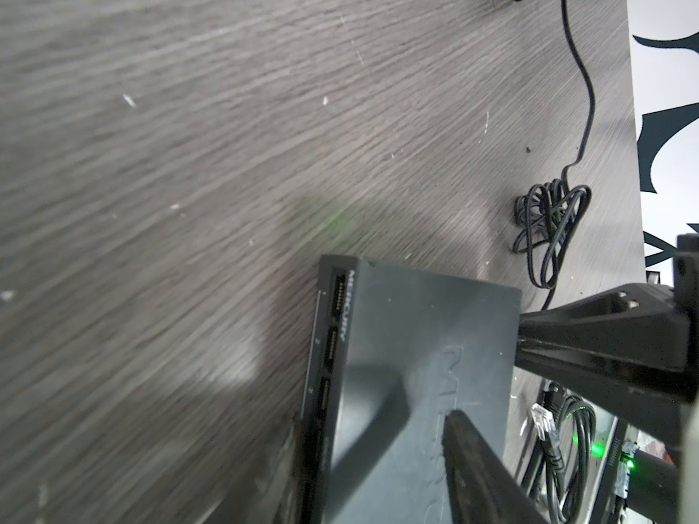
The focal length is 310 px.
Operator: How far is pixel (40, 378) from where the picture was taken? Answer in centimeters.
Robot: 6.9 cm
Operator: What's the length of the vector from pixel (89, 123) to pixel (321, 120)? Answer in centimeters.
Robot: 5.9 cm
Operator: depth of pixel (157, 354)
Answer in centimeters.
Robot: 8.1 cm
